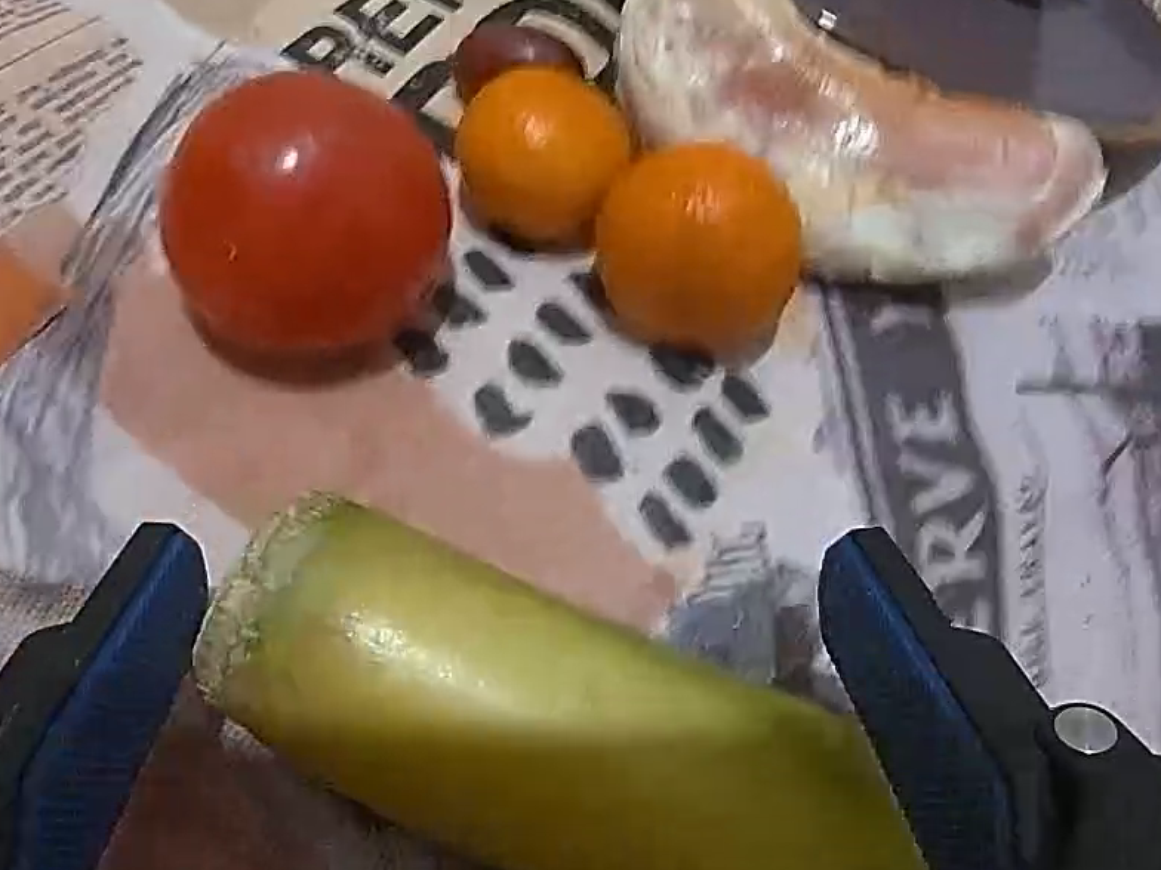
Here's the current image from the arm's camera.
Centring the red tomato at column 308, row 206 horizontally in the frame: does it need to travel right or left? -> right
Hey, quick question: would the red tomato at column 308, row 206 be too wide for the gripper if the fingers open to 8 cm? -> no
